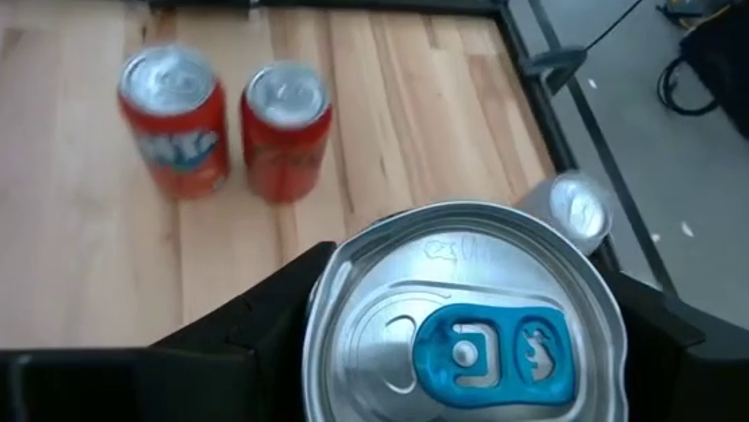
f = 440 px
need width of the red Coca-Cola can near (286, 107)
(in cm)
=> 5.9
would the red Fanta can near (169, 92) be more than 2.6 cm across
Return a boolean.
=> True
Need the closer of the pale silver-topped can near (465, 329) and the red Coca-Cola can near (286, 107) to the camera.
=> pale silver-topped can
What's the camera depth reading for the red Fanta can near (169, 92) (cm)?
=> 27.3
